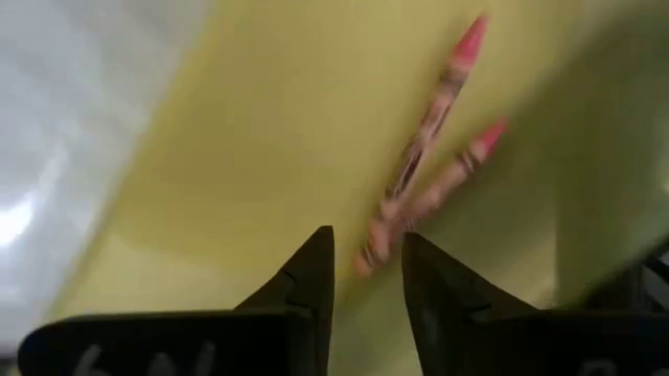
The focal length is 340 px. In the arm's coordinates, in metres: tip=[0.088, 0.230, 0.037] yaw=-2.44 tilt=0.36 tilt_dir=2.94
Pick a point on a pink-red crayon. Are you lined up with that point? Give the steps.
Pink-red crayon: pixel (374, 255)
Spot straight below the gripper: (352, 203)
Error right in the picture ≈ 0.008 m
Error up in the picture ≈ -0.025 m
Picture right, in the arm's axes = (cos(yaw), sin(yaw)) = (cos(-2.44), sin(-2.44)) = (-0.764, -0.645)
Picture up, in the arm's axes = (-sin(yaw), cos(yaw)) = (0.645, -0.764)
Move = error right × picture right + error up × picture up = 0.008 × (-0.764, -0.645) + (-0.025) × (0.645, -0.764) = (-0.022, 0.014) m
New position = tip + move = (0.088, 0.230) + (-0.022, 0.014) = (0.066, 0.244) m
Distance to move = √((-0.022)² + 0.014²) = 0.026 m
Lined up (within 0.02 m)? 0.026 ≥ 0.02, so no
